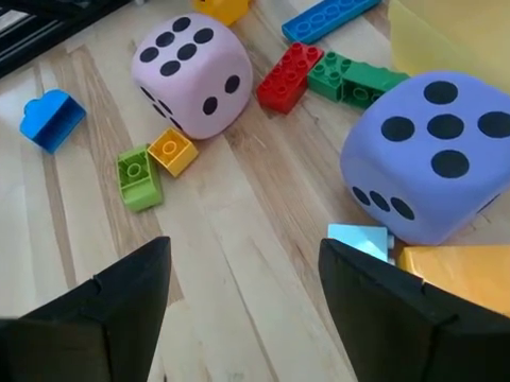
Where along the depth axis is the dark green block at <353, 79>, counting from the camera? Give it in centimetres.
27.6
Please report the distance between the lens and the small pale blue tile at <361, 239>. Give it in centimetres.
23.6
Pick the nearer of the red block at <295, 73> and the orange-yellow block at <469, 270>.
orange-yellow block
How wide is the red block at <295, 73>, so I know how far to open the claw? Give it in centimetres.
3.5
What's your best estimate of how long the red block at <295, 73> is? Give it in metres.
0.069
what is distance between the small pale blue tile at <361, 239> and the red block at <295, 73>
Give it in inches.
6.2
